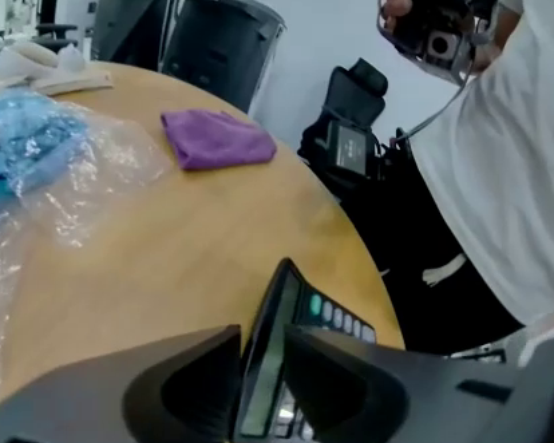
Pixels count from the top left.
[request] Looking at this photo, what's the depth of the spot at column 222, row 283? (Unit: metres)
[reply] around 0.159 metres
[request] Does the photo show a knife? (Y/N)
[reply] N
[request] depth of the purple cloth
(Unit: metres)
[reply] around 0.237 metres
[request] Determine whether the spot at column 317, row 76 or the spot at column 220, row 127 is closer to the camera.
[reply] the spot at column 220, row 127
